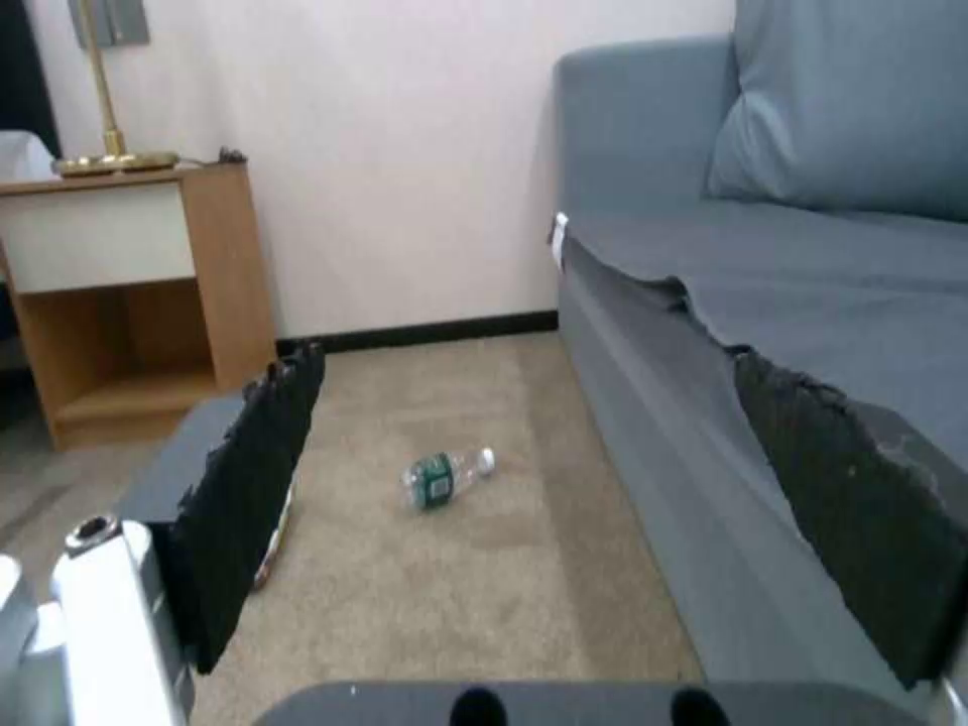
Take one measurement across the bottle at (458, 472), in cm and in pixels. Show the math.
True size ≈ 16.9 cm
Edge pixels: (408, 491), (494, 459)
Size in the image = √((494 − 408)² + (491 − 459)²) = 92 px
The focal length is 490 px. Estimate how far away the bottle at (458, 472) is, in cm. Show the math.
Distance from the camera = focal length × true size / size in the image = 490 × 16.9 / 92 = 90.0 cm
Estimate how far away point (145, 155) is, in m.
1.06
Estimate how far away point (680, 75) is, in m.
1.20
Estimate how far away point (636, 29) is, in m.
1.31
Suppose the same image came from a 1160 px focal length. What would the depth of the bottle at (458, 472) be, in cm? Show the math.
Distance from the camera = focal length × true size / size in the image = 1160 × 16.9 / 92 = 213.1 cm
